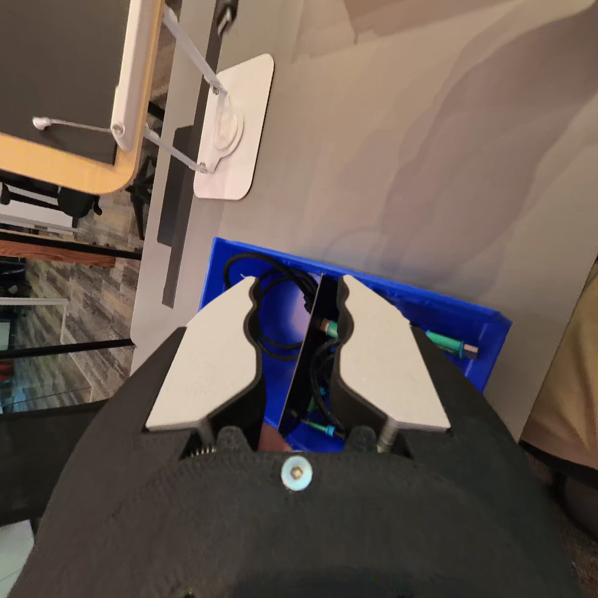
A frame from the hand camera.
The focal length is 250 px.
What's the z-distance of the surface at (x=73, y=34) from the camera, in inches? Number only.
10.9

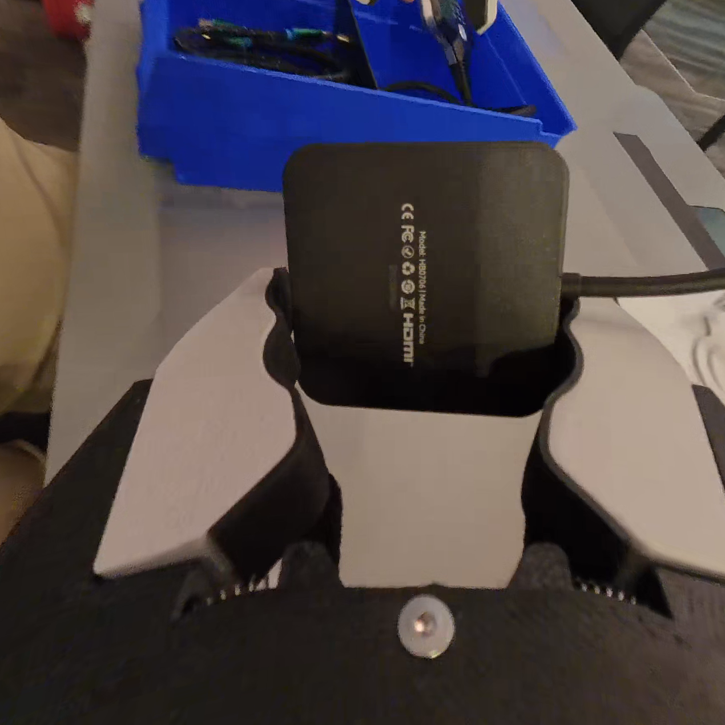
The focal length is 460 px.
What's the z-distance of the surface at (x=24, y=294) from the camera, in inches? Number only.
12.5

